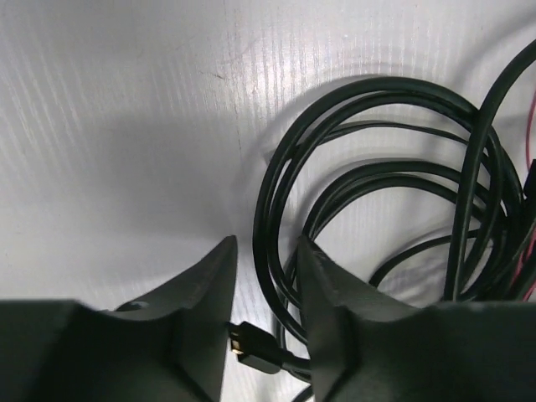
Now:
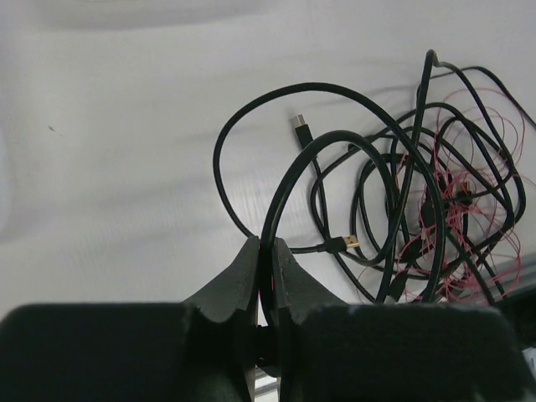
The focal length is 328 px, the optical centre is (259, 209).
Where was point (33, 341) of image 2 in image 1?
on the gripper
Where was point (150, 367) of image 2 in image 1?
on the gripper
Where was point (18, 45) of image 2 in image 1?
out of view
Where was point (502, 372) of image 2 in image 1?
on the gripper
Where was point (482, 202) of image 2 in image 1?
out of view
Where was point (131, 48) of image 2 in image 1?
out of view
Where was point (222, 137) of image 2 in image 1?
out of view
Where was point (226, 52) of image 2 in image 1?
out of view
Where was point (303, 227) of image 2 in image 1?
hidden
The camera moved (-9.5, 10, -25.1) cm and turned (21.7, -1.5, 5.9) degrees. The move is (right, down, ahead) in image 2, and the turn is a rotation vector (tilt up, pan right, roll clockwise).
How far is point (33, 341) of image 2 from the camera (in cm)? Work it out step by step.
In image 1: it moves with the camera, so can't triangulate
Depth ~ 3.1 cm
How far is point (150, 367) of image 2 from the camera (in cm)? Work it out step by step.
In image 1: it moves with the camera, so can't triangulate
Depth ~ 2.9 cm
